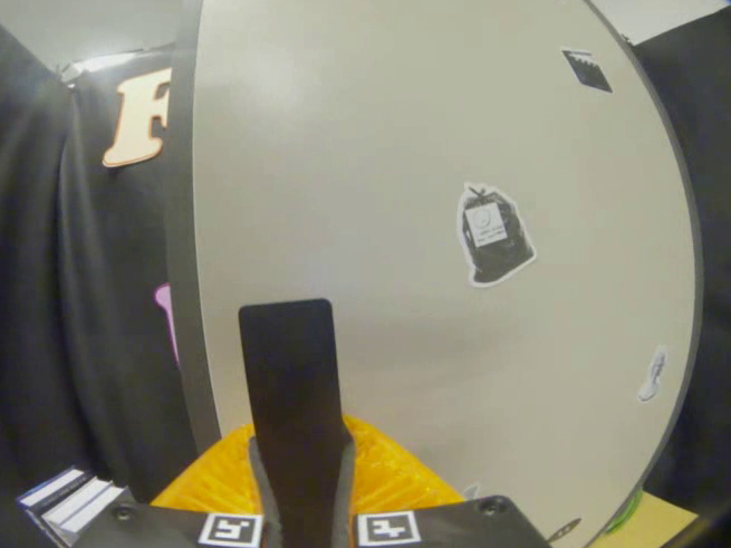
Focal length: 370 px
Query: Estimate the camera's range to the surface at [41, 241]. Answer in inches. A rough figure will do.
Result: About 22 in.
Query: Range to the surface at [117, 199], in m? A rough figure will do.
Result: About 0.66 m.
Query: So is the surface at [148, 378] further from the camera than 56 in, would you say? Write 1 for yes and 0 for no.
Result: 0
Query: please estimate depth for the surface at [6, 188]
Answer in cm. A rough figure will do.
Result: About 44 cm.
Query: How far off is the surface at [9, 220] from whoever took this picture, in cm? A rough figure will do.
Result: About 46 cm.
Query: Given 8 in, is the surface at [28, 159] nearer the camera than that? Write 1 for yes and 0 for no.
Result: 0
